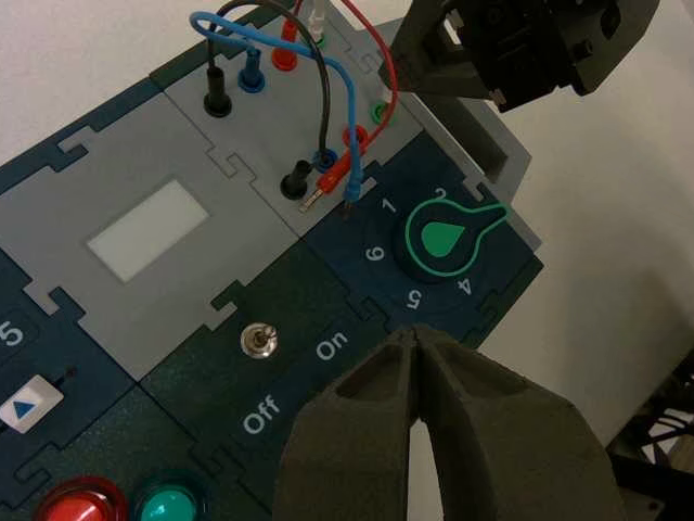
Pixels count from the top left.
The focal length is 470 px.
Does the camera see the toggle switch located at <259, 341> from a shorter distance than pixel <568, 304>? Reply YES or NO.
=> YES.
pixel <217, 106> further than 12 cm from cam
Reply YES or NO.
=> YES.
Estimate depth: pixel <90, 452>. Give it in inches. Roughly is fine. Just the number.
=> 8
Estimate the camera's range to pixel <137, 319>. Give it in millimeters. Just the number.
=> 217
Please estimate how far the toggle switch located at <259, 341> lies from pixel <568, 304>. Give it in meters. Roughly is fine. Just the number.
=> 0.26
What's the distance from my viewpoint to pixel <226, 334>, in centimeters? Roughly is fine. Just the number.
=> 22
